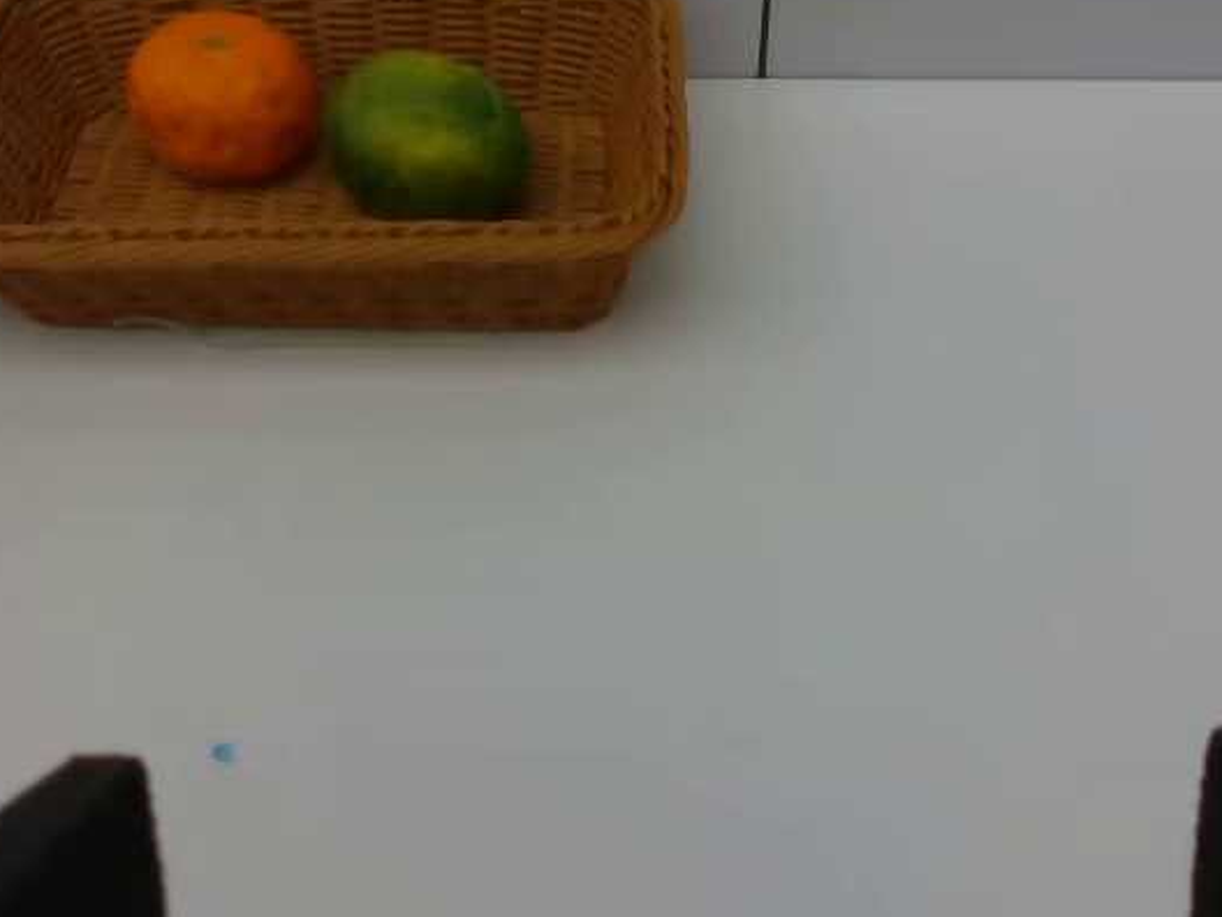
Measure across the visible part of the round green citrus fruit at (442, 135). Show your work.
Real size ≈ 7.7 cm
Endpoints: (327, 135), (526, 135)
Size in the image = 526 − 327 = 199 px
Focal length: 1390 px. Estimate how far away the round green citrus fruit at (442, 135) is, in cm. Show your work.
Depth = focal length × real size / size in the image = 1390 × 7.7 / 199 = 53.8 cm
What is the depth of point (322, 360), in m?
0.538
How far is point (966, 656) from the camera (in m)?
0.441
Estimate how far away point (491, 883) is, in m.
0.394
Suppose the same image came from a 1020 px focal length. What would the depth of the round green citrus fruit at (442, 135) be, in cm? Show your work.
Depth = focal length × real size / size in the image = 1020 × 7.7 / 199 = 39.5 cm
